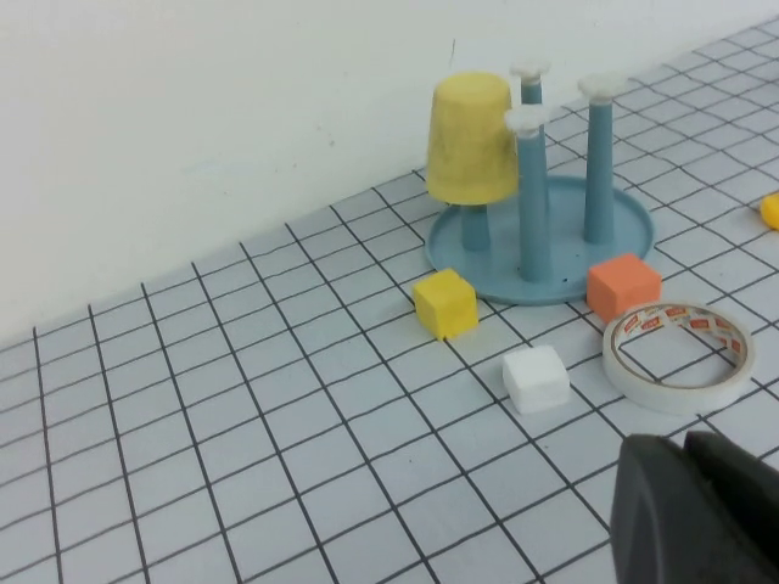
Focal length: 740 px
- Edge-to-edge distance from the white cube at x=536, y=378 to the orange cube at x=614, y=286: 67 mm
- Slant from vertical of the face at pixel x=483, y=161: 5 degrees
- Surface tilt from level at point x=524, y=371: 3 degrees
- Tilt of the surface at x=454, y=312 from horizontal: 86 degrees
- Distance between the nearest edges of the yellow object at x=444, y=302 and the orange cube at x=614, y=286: 81 mm
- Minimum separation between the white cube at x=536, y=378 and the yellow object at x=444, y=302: 67 mm
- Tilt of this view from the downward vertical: 54 degrees
